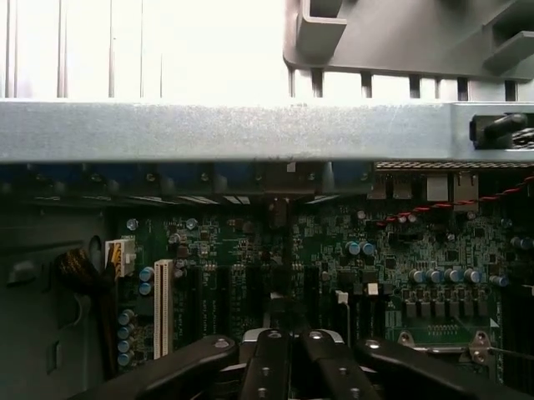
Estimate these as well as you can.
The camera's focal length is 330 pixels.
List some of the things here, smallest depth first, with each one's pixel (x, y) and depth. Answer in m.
- black cable bundle: [74, 269], 0.163 m
- red black twisted wire: [518, 187], 0.225 m
- green computer motherboard: [428, 279], 0.231 m
- gray plastic part: [476, 38], 0.260 m

